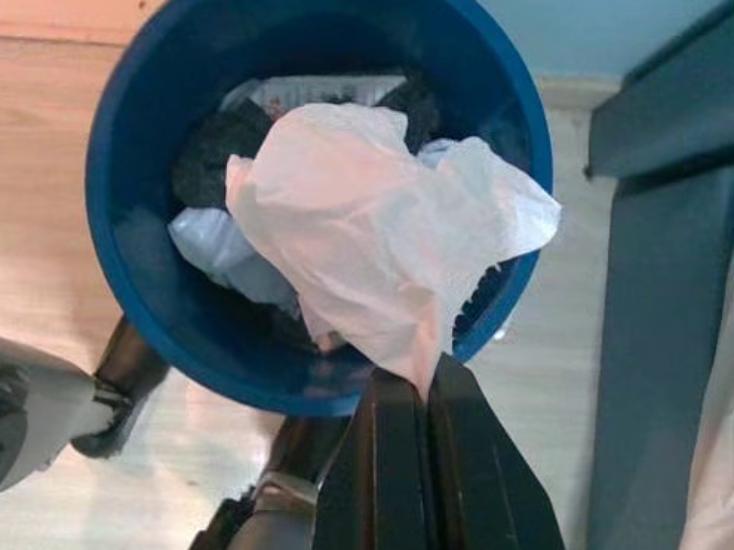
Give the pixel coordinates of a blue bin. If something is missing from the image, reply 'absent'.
x=146, y=119
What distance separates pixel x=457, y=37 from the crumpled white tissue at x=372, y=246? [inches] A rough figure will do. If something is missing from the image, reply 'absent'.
14 inches
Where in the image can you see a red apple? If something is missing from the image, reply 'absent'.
absent
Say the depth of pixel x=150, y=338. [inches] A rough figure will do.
15 inches
